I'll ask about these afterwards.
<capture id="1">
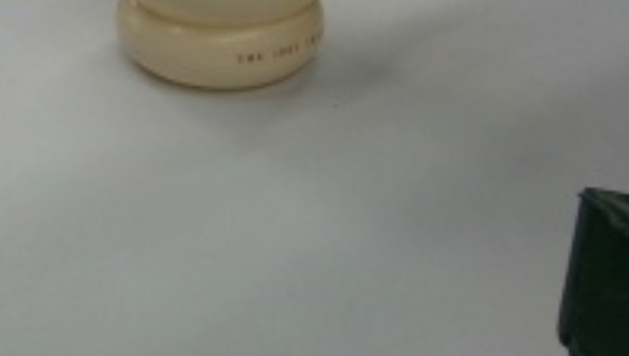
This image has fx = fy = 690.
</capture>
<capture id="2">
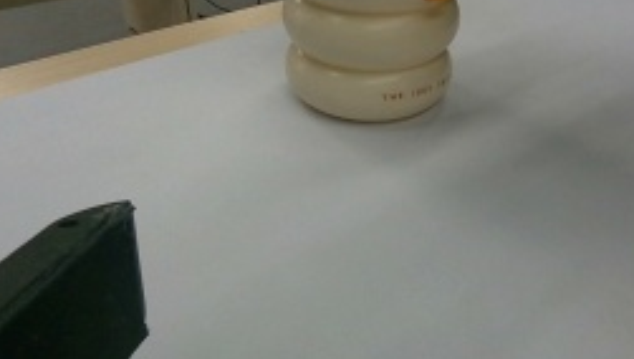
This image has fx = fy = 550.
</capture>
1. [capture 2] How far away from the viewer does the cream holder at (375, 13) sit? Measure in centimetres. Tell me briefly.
28.1 cm.
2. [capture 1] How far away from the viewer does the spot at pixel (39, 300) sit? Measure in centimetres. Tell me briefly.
Around 21.0 cm.
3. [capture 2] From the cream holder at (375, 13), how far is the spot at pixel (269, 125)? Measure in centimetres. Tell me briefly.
8.9 cm or so.
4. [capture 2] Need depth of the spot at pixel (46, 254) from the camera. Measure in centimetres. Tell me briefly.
About 7.4 cm.
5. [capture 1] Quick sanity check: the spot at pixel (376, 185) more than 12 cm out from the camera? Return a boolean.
True
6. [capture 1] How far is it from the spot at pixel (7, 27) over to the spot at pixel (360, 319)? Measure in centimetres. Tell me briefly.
Roughly 25.1 cm in a straight line.
